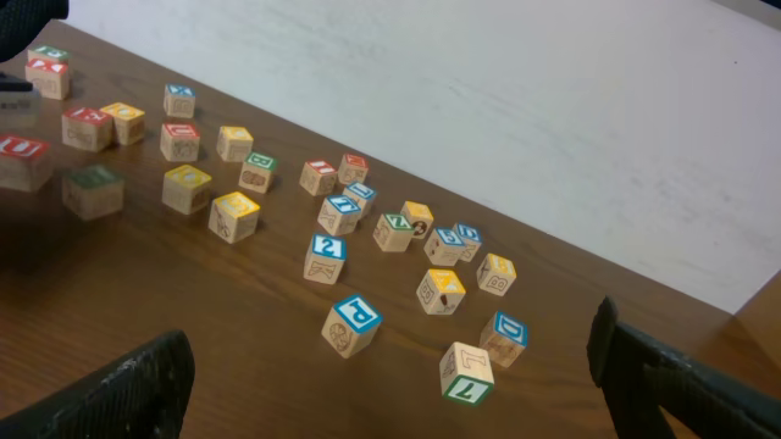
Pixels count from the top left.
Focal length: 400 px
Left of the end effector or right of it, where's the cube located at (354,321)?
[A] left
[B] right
A

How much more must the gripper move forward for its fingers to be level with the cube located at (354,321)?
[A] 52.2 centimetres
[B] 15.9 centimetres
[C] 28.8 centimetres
B

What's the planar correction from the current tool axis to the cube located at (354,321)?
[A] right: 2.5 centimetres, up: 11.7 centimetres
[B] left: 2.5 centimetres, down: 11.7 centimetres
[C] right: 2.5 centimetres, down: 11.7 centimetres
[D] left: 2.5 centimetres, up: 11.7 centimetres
B

